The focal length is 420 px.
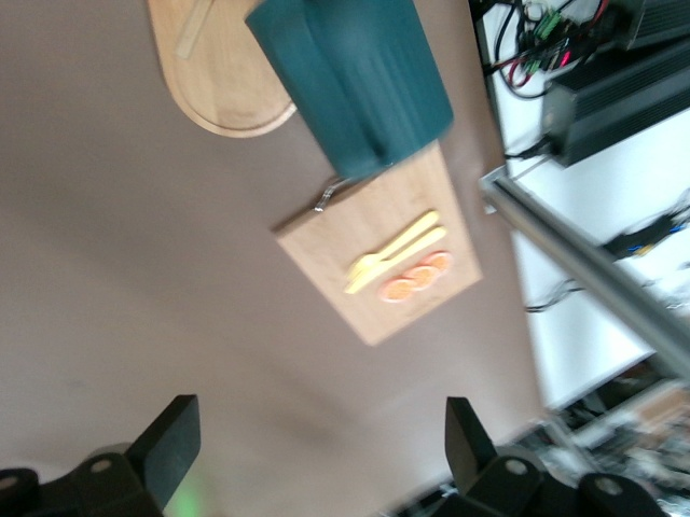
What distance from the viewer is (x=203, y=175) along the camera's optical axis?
1.505 feet

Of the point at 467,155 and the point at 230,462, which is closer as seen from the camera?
the point at 467,155

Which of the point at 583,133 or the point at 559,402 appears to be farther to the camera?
the point at 559,402

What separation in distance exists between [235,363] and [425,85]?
574 millimetres

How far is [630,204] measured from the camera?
0.826 m

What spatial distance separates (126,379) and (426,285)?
1.606 feet

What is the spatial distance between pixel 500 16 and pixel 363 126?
0.362m

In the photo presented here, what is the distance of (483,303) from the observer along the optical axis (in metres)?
0.852

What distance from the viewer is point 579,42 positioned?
509 mm

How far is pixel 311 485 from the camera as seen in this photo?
1123 millimetres

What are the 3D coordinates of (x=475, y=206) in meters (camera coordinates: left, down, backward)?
(-0.200, -0.089, -0.654)

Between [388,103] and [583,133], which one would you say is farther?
[583,133]

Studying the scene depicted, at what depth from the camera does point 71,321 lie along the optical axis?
0.517m

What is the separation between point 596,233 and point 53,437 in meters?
1.038

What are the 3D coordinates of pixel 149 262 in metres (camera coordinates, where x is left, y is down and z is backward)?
(0.241, -0.001, -0.504)

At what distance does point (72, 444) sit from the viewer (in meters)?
0.663

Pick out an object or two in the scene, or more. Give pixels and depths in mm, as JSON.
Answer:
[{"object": "cup", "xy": [350, 81], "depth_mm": 213}]

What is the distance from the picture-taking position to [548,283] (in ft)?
2.948
